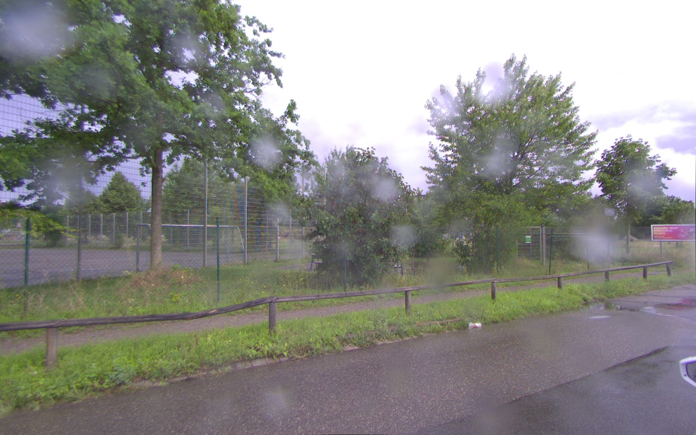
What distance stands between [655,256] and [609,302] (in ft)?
44.9

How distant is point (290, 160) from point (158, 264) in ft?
16.9

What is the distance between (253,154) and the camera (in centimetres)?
1329

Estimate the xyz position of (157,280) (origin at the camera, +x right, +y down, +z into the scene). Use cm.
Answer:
(-533, 159, 984)

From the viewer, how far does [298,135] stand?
13.4 meters

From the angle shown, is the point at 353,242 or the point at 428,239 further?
the point at 428,239

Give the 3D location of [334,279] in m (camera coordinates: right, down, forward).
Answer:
(-0.47, 1.63, 10.20)

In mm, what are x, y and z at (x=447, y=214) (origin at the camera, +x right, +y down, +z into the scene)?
(4097, -242, 15061)

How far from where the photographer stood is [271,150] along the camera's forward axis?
1225 cm

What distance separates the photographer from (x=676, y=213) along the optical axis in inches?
1535

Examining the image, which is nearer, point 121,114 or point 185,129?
point 121,114

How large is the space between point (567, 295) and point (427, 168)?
1141 cm

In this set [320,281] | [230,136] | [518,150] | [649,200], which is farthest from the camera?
[649,200]

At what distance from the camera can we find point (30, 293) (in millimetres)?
8960

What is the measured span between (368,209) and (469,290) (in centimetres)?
351

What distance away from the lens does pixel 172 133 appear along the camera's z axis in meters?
11.9

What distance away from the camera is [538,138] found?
16.9 m

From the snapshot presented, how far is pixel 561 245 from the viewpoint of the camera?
21.1 m

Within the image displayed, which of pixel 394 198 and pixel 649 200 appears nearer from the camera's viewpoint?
pixel 394 198

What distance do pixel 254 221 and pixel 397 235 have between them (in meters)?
23.1

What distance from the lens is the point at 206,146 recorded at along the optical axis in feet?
37.3

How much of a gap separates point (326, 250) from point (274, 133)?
440 centimetres

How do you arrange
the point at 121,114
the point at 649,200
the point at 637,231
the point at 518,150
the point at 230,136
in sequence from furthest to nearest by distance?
the point at 649,200
the point at 637,231
the point at 518,150
the point at 230,136
the point at 121,114
